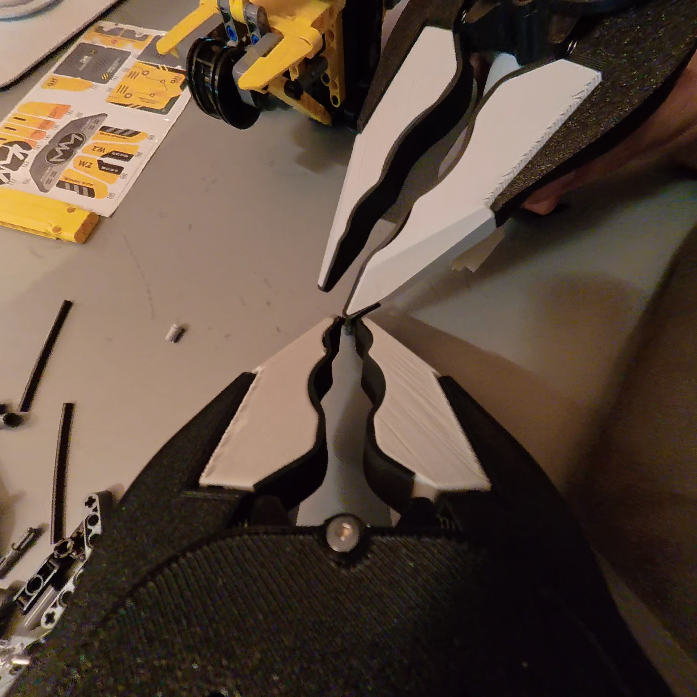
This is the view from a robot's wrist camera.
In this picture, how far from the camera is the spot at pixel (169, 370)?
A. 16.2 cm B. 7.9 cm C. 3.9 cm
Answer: A.
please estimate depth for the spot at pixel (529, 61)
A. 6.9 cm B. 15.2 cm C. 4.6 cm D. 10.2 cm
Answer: D.
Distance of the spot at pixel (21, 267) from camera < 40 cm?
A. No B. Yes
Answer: B.
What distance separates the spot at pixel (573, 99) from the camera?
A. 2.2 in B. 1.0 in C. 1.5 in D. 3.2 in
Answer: D.
